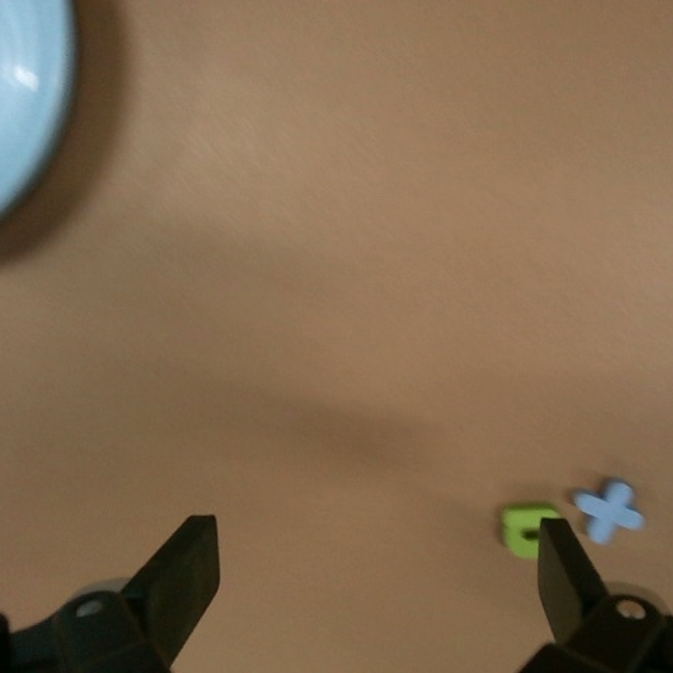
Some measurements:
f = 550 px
> Of two statements, 'the blue cross is left of the centre' and 'the blue cross is right of the centre', which is true, the second or the first?
the second
> Which way, right or left, should you tell someone standing behind the camera and facing the same way to turn so the blue cross is straight ahead?
right
